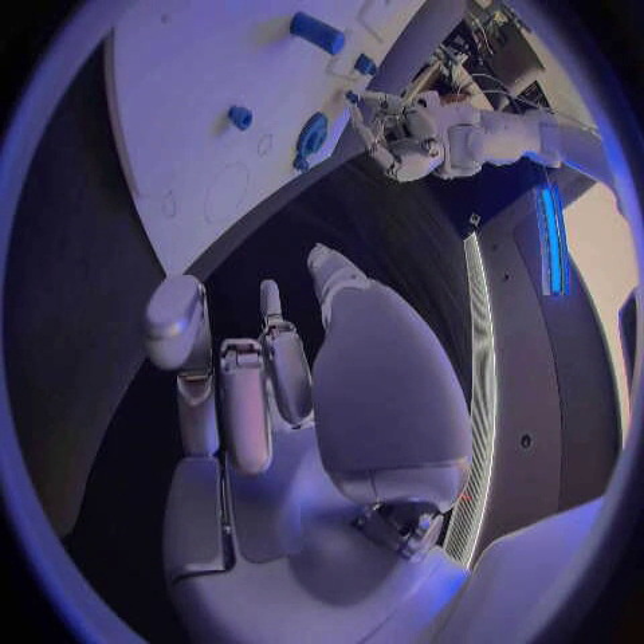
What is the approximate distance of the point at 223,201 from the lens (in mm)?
170

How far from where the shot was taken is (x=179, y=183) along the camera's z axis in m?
0.101

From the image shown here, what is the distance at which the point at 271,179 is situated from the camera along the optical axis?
0.759 ft

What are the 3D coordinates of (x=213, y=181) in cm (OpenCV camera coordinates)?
(-10.0, -10.7, 13.7)

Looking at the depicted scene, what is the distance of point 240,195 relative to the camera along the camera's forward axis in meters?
0.192

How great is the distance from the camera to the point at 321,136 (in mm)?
220

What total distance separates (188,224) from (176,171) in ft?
0.187

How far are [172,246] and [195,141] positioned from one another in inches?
3.33

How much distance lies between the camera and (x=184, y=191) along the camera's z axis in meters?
0.111

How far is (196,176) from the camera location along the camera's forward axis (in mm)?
113

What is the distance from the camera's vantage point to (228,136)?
0.368 feet

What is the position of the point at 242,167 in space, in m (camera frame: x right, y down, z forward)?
(-0.082, -0.133, 0.158)

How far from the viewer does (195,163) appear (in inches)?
4.02

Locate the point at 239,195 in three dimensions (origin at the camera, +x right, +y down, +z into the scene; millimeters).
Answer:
(-97, -125, 190)
